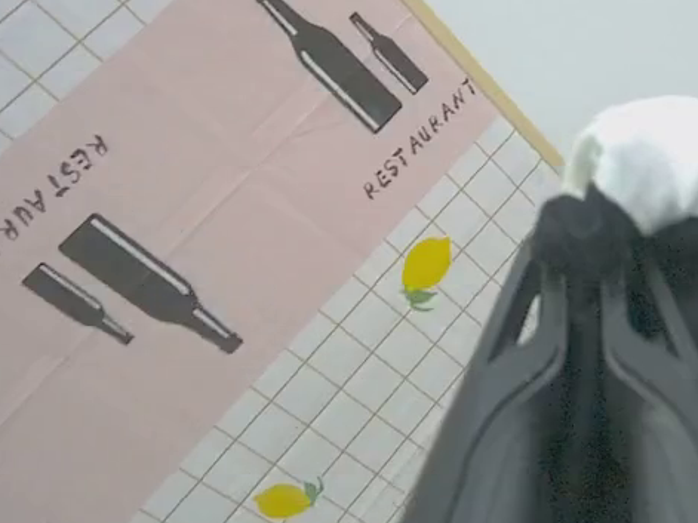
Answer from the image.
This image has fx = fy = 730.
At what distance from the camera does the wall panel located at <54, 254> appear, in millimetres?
757 mm
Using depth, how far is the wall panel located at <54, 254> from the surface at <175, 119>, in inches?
6 in
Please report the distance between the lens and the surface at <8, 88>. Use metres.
0.72 m
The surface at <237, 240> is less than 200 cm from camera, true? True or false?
true
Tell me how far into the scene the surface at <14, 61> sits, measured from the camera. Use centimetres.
72 cm
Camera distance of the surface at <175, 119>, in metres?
0.76 m
